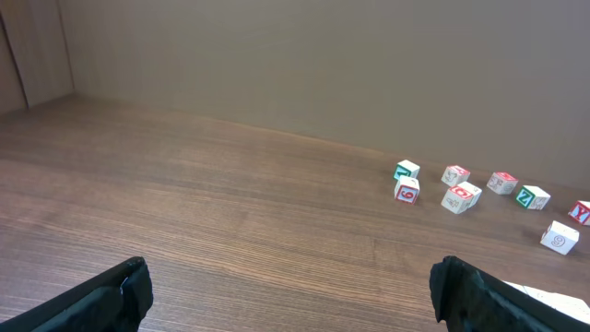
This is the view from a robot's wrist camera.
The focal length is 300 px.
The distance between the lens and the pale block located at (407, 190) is 46.4 centimetres.
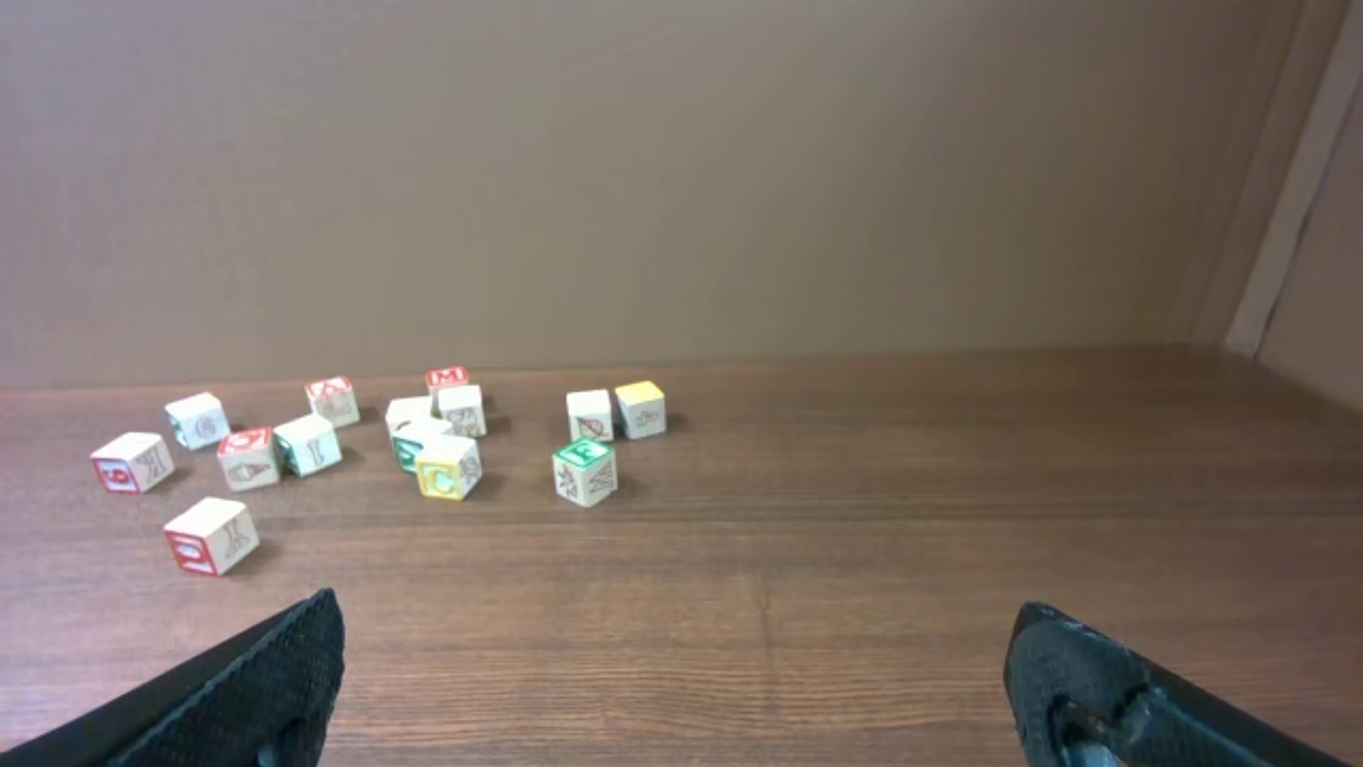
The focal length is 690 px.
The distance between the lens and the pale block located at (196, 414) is 51.3 centimetres.
